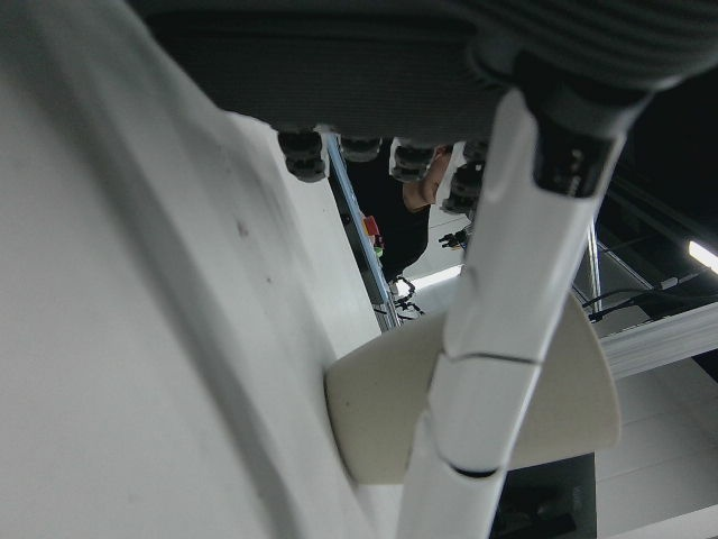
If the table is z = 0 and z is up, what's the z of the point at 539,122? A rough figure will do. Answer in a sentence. The point at 539,122 is 3 inches above the table.
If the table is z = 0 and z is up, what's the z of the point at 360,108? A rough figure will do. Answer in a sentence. The point at 360,108 is 2 inches above the table.
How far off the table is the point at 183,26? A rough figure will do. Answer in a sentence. The point at 183,26 is 1 inch above the table.
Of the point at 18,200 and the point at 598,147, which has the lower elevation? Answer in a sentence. Of the point at 18,200 and the point at 598,147, the point at 18,200 is lower.
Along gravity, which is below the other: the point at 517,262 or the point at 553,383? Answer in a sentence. The one that's lower is the point at 517,262.
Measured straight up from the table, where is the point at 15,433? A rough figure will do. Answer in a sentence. Measured up from the table, the point at 15,433 is at 0 inches.
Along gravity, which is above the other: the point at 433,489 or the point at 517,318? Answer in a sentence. The one that's higher is the point at 517,318.
